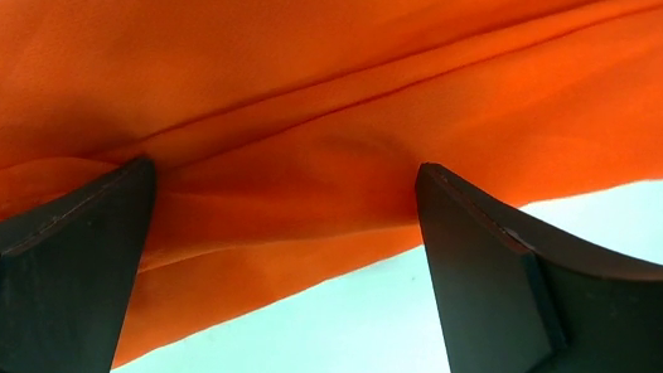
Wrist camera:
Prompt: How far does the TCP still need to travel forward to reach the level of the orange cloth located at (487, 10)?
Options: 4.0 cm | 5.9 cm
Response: 4.0 cm

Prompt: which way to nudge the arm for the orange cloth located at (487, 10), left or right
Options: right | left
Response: right

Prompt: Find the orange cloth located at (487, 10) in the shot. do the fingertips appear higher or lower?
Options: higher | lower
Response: lower

